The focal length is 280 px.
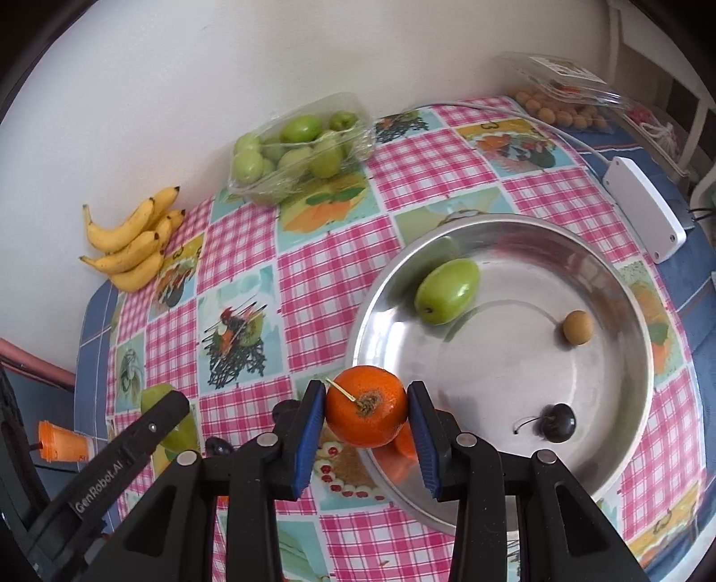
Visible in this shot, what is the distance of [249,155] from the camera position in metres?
0.27

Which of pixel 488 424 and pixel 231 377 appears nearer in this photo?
pixel 488 424

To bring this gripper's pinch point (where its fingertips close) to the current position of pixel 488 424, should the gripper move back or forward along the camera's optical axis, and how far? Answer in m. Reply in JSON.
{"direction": "forward", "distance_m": 0.043}

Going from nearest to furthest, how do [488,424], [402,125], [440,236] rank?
[488,424] → [440,236] → [402,125]

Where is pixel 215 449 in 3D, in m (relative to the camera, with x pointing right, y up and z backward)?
(-0.132, -0.120, -0.200)

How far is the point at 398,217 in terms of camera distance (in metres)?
0.25

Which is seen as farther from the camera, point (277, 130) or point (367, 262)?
point (277, 130)

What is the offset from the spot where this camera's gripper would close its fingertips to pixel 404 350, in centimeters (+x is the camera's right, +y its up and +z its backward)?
(3.1, 0.9, -7.9)

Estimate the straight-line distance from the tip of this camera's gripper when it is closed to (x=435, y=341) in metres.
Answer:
0.09

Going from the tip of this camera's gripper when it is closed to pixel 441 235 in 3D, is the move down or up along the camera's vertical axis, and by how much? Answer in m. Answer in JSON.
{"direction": "up", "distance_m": 0.097}

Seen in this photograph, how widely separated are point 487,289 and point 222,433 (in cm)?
27.7

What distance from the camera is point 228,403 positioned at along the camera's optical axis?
0.781 feet

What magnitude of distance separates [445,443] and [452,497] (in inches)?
0.71

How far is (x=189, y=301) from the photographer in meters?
0.30

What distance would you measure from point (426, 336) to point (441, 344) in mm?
14

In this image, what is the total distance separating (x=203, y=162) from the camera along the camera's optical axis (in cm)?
33.4

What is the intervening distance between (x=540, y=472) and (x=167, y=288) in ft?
1.47

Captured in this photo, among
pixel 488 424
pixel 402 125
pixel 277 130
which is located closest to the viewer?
pixel 488 424

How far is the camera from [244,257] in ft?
0.96

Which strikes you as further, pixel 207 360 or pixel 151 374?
pixel 151 374

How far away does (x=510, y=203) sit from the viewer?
22.4 centimetres

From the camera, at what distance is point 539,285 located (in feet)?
0.63

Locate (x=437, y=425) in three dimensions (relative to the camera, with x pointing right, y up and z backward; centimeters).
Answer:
(2.6, -3.8, -8.8)

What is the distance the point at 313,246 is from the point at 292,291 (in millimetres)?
51

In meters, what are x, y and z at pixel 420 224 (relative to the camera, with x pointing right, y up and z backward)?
(0.054, 0.085, -0.243)

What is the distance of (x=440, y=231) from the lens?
0.652 ft

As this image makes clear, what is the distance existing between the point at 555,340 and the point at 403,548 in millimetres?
198
